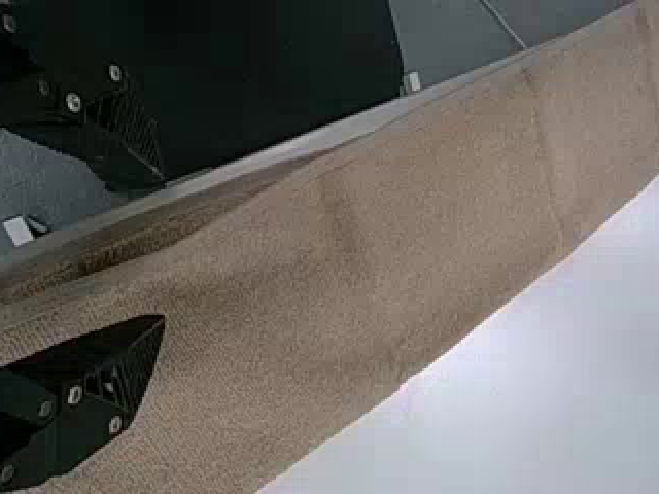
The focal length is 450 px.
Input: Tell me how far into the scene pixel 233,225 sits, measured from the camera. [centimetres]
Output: Looks like 23 centimetres.
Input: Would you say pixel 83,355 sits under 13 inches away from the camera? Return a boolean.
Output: true
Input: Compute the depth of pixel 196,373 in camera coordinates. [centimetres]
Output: Its depth is about 23 centimetres.
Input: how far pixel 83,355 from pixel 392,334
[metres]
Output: Close to 0.19 metres.
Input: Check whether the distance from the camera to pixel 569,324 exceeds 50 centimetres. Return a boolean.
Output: false
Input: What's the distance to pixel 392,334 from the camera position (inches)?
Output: Somewhere near 11 inches.
